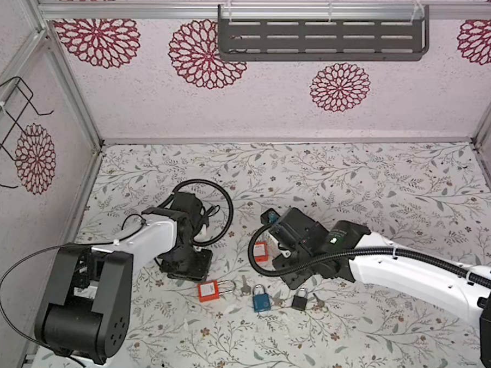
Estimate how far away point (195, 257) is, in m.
0.832
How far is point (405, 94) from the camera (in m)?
1.168
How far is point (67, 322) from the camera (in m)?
0.480
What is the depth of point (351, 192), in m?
1.118
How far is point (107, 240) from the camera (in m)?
0.557
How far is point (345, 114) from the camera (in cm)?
122.1
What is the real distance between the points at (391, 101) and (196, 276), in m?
0.747
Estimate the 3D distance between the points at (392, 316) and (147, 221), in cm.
57.9
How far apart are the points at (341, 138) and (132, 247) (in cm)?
86.1
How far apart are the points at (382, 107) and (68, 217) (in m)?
0.951
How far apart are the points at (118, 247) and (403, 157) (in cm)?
90.9
